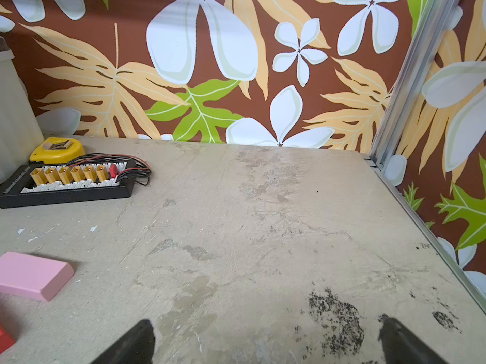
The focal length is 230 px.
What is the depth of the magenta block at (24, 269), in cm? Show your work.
Physical span ≈ 3.6 cm
Opposite edges: (19, 296), (28, 254)
Apparent span = √((28 − 19)² + (296 − 254)²) = 43 px
Depth = focal length × physical span / apparent span = 230 × 3.6 / 43 = 19.3 cm
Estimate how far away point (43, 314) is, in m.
0.19
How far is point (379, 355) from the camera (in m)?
0.19
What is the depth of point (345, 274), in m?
0.25
